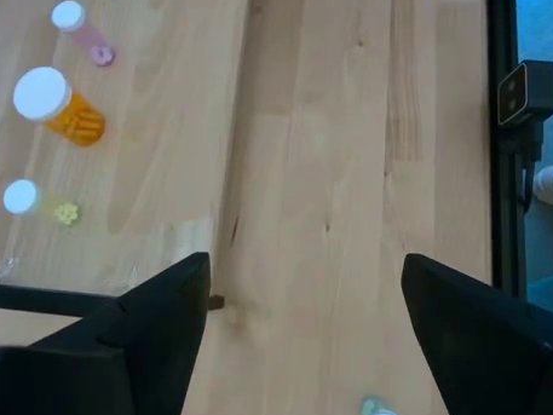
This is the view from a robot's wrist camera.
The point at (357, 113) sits 39.6 cm from the camera.
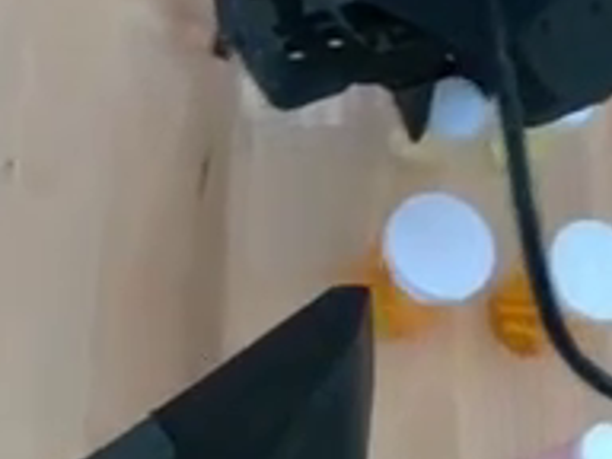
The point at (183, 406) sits 8.1 cm from the camera.
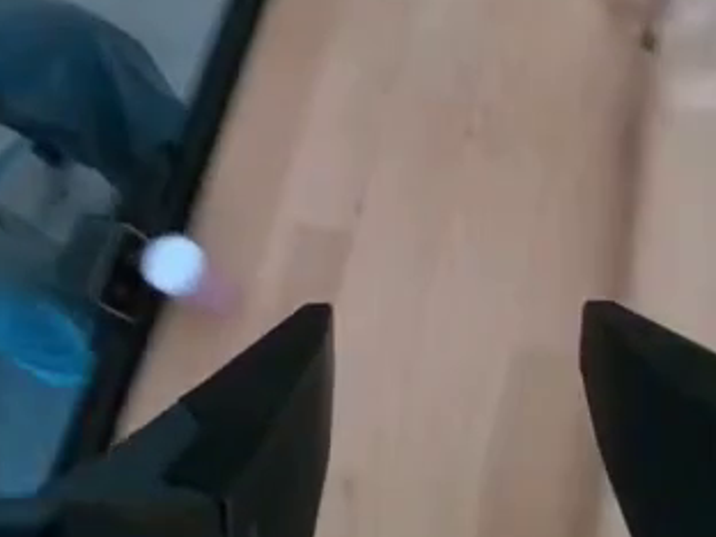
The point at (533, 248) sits 39.3 cm from the camera.
